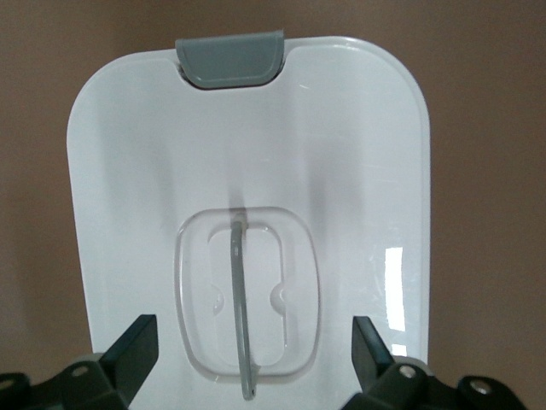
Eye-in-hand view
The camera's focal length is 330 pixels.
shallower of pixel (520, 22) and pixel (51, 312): Pixel (520, 22).
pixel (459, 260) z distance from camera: 35.3 centimetres.
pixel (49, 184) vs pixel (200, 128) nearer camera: Pixel (200, 128).
